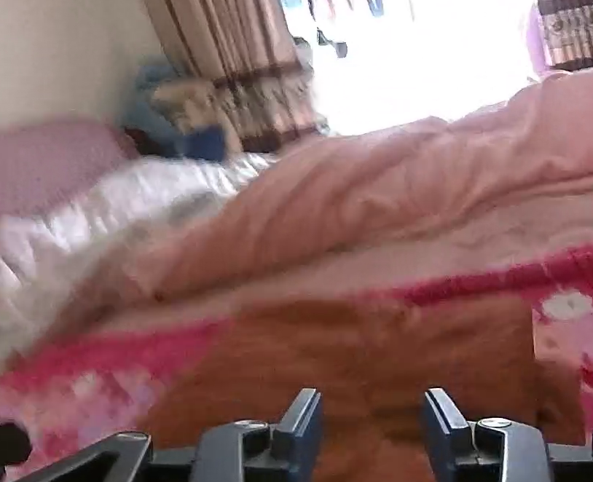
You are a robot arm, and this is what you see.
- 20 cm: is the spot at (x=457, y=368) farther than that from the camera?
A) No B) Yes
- B)
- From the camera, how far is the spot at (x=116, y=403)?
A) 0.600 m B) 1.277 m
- A)
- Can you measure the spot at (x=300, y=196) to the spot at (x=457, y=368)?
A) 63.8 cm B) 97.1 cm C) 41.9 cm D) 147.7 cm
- A)
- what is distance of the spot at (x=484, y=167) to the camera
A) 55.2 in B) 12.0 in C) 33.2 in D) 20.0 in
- C)
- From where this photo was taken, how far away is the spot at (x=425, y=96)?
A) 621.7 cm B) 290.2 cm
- B)
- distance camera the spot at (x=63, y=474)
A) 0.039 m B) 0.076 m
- B)
